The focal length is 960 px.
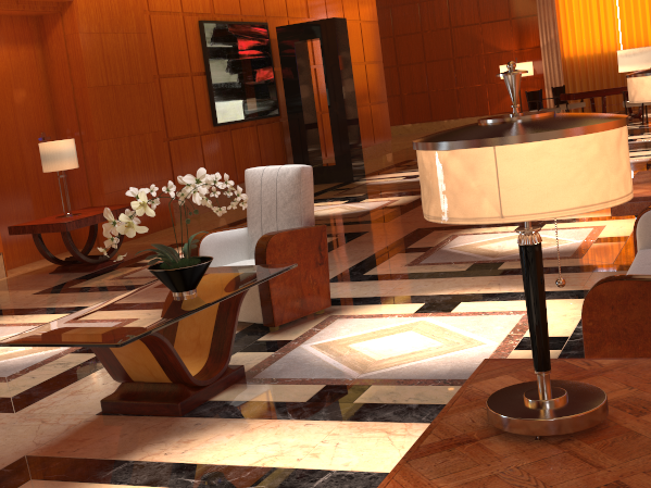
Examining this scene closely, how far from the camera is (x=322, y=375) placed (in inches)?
192

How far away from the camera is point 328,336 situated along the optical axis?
18.4ft

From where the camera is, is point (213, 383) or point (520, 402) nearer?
point (520, 402)

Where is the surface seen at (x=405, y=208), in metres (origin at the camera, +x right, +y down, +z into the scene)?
(0.91, -0.41, 10.87)

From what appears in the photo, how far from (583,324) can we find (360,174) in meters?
11.5

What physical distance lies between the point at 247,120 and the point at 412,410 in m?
10.3

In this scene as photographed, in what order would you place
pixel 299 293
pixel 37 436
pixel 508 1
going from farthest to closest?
pixel 508 1
pixel 299 293
pixel 37 436

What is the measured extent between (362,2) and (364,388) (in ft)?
49.7

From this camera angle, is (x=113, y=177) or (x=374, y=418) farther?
(x=113, y=177)

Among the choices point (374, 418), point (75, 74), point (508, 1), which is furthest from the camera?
point (508, 1)

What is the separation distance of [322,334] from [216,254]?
1.02 meters

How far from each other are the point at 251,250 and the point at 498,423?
14.5 feet

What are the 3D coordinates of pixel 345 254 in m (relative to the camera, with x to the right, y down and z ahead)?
(0.17, 0.09, 8.32)

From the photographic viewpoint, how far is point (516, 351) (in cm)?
484

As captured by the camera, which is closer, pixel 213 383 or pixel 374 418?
pixel 374 418

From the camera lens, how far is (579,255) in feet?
22.9

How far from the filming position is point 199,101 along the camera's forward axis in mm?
12975

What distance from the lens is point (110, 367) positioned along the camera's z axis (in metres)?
4.73

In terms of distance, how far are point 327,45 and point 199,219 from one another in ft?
12.4

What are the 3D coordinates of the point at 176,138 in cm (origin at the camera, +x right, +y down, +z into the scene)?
(-193, -137, 1246)

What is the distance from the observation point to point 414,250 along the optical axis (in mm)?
8090

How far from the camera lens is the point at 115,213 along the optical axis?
9.39 m

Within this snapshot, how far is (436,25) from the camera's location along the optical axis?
83.8 ft
